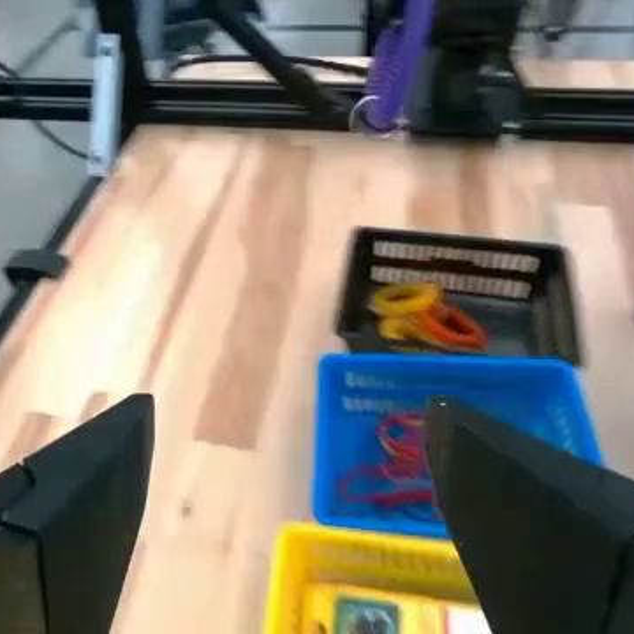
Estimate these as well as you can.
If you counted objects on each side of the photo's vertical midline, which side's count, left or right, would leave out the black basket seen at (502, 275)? left
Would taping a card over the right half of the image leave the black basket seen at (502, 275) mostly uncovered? no
